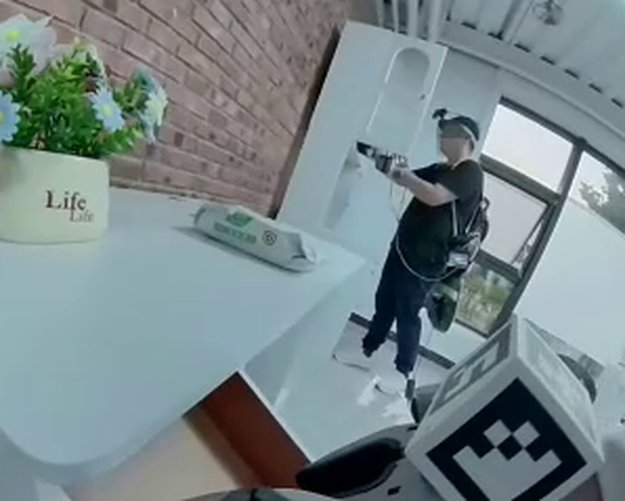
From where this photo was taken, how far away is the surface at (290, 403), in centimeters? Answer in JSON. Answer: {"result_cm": 137.8}
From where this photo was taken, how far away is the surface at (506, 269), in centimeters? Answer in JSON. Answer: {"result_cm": 304.5}
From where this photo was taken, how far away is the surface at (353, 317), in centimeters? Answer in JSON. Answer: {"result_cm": 293.9}
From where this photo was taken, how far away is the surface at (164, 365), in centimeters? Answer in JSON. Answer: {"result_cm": 13.7}
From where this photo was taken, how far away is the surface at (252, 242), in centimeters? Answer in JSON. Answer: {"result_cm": 45.5}
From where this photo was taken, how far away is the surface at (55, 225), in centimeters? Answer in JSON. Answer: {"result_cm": 22.2}
